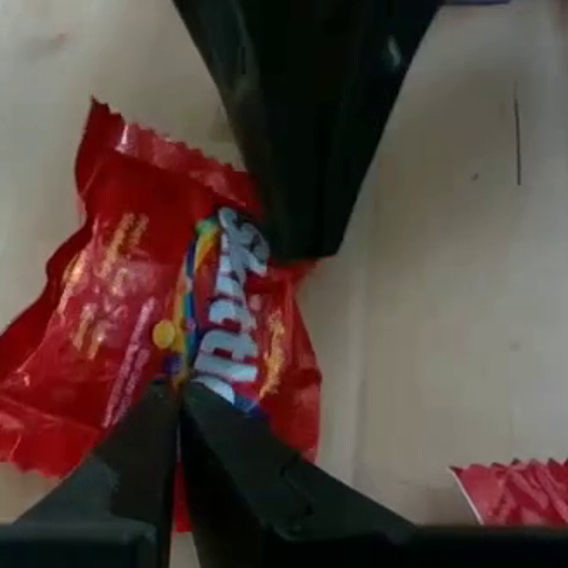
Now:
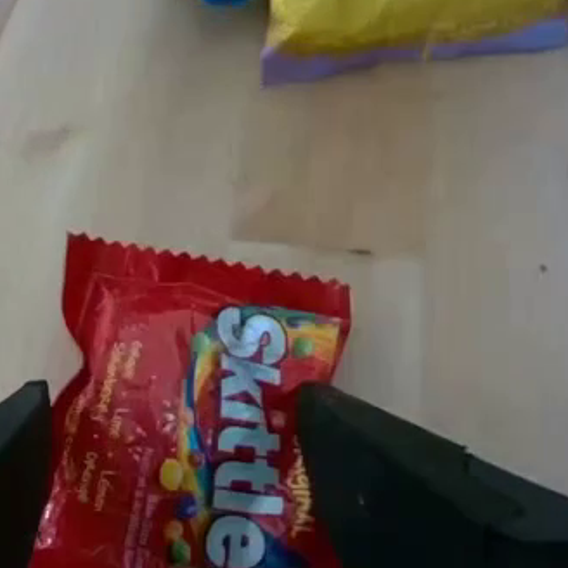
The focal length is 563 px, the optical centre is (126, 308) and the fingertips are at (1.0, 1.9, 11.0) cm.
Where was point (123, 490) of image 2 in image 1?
[117, 342]
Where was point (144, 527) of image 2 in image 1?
[132, 378]
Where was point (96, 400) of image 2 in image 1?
[100, 258]
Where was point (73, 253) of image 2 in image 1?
[93, 120]
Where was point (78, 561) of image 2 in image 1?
[60, 404]
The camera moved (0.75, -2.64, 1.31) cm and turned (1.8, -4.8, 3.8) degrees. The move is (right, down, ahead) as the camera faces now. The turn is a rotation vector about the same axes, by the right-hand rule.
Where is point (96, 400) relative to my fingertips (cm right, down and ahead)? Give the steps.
In image 1: (100, 258)
Lens distortion: small
With the camera's turn undone = (100, 258) rotated by (-1.8, 4.8, -3.8) degrees = (145, 276)
Parallax in y = 276 - 400 = -124 px
Pixels from centre = 276 - 308 = -32 px
Depth = (focal length · move down - pixels from centre · move ahead) / parallax = (563 · (-2.64) - (-32) · 1.31) / (-124) = (-1486.32 - (-41.92)) / (-124) = -1444.4 / (-124) = 11.6 cm
Right of the camera = (x - centre x) · depth / focal length = (96 - 126) · 11.6 / 563 = -0.6 cm
Down from the camera = (y - centre y) · depth / focal length = (400 - 308) · 11.6 / 563 = 1.9 cm
Offset = (right, down, depth) - fingertips = (-0.6, 1.9, 11.6) - (1.0, 1.9, 11.0) = (-1.6, 0.0, 0.6) cm
Between the fingers? maybe
